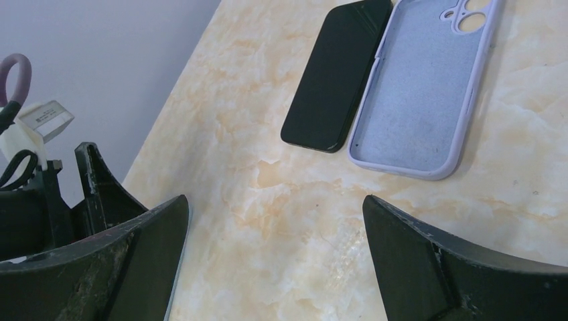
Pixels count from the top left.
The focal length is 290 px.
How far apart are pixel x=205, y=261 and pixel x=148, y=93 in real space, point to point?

approx. 15.0 inches

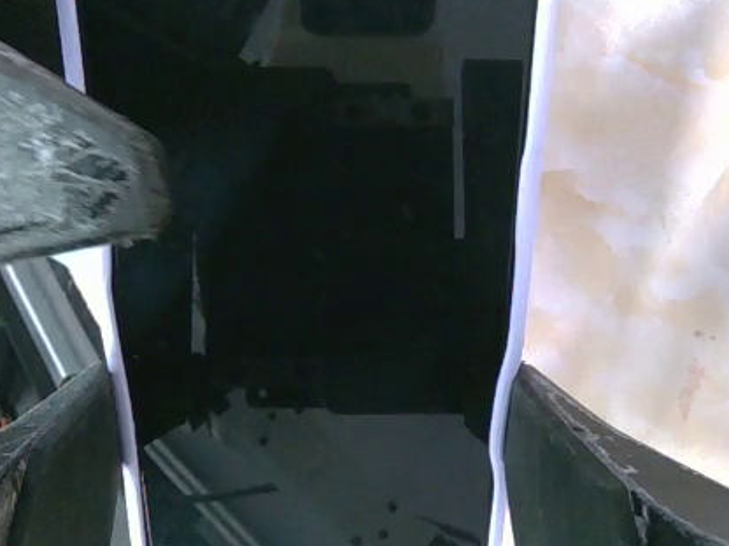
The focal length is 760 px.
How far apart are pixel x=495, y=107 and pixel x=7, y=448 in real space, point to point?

approx. 3.3 inches

